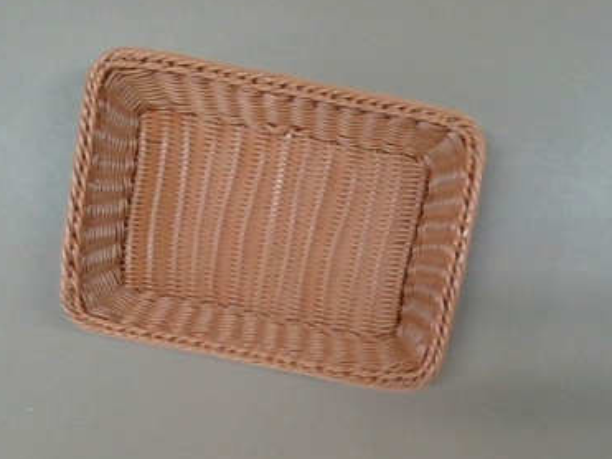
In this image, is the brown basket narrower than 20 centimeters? no
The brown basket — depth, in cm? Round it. 61 centimeters
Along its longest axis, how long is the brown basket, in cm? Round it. 34 centimeters
